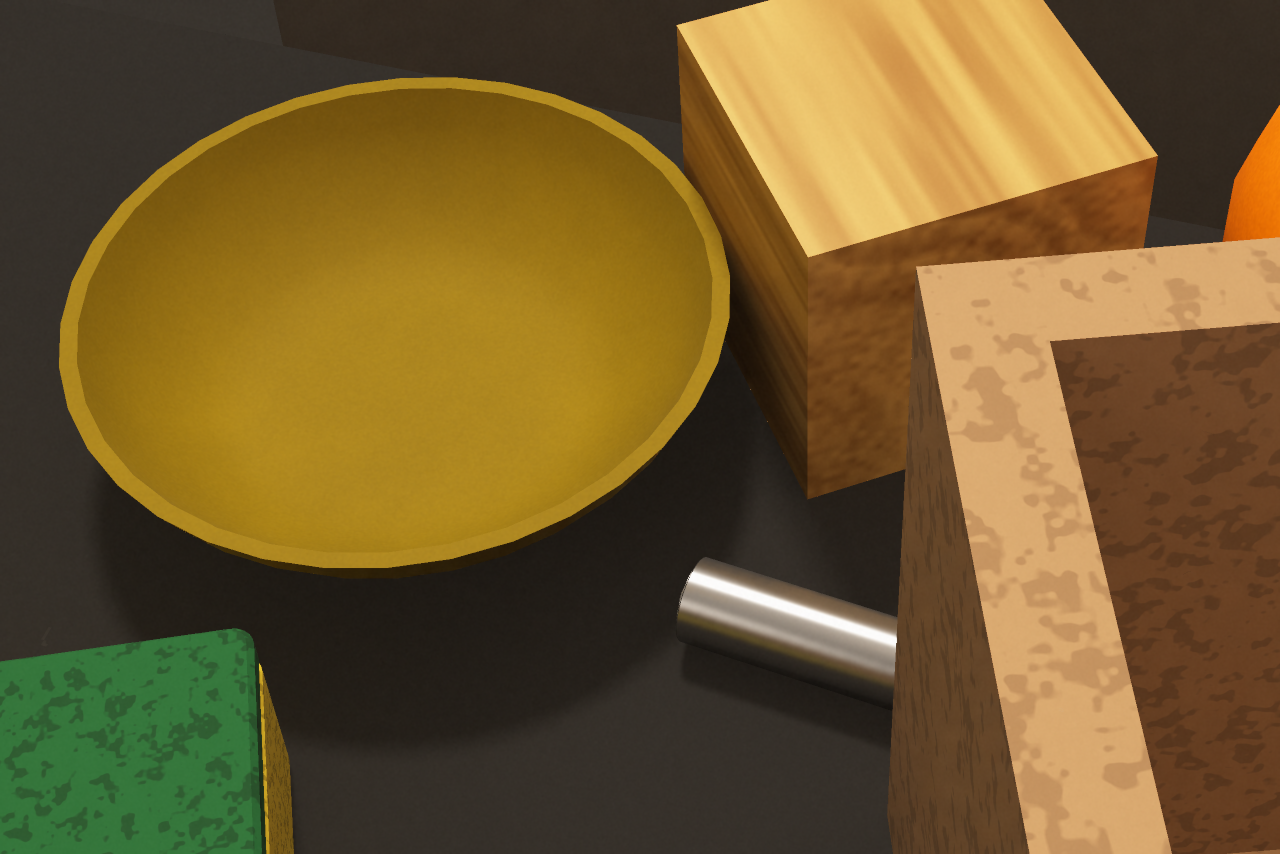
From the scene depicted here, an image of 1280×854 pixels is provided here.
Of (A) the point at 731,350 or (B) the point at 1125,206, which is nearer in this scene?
(B) the point at 1125,206

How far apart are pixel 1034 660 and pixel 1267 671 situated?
0.302ft

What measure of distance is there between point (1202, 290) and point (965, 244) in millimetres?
104

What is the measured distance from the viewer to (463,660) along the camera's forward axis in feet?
1.260

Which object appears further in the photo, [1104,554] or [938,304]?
[1104,554]

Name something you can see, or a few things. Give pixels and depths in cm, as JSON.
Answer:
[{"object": "battery", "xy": [789, 631], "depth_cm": 36.9}, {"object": "block", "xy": [886, 188], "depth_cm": 36.6}]

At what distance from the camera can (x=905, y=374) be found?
386 mm

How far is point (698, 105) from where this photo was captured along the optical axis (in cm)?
39.6

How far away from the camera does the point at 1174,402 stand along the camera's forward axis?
271 millimetres

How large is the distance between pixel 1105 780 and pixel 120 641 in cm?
21.1

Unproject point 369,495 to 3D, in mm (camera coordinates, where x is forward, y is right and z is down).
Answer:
(402, -46, 12)

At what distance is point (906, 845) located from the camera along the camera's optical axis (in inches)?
13.20

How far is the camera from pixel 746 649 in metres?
0.372

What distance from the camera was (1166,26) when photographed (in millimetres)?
740

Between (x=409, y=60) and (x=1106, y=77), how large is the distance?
10.17 inches

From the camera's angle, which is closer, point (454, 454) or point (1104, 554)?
point (1104, 554)

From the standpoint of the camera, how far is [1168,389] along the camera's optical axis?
0.883 ft

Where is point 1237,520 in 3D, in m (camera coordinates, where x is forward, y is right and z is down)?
(0.289, 0.073, 0.011)
